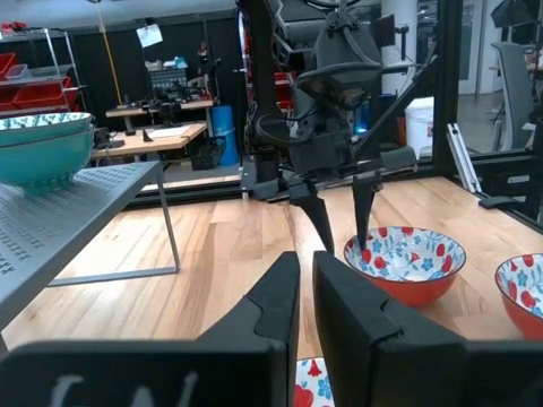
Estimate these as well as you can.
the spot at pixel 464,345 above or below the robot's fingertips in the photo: below
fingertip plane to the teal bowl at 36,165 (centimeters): 23.4
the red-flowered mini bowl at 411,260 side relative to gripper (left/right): right
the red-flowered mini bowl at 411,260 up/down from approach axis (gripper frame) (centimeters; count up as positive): -14.7
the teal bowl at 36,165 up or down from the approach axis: down
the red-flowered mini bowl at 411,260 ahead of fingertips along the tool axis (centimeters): 28.1
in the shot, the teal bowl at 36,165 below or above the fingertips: above
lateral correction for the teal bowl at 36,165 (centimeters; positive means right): -23.2
